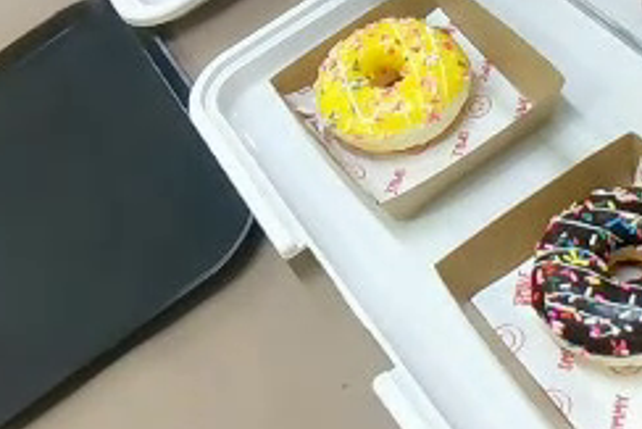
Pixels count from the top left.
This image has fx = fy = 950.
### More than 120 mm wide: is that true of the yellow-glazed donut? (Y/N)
N

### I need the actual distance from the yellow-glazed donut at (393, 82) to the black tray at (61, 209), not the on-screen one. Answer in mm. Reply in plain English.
It comes to 249 mm.

